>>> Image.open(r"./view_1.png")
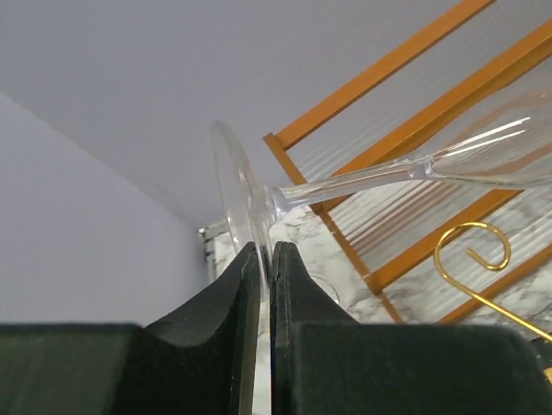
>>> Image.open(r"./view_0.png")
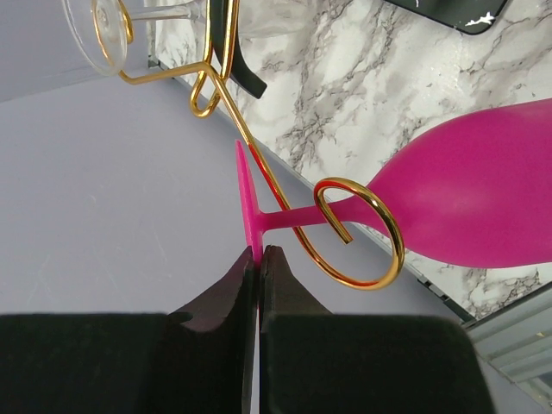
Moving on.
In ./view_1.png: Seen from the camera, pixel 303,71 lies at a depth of 0.58 meters.
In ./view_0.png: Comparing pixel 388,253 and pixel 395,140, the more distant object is pixel 388,253.
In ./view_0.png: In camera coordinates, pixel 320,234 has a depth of 0.53 meters.
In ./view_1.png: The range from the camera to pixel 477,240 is 0.57 meters.
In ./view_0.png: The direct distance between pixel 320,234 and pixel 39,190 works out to 0.40 meters.
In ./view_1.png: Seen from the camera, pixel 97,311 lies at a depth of 0.52 meters.
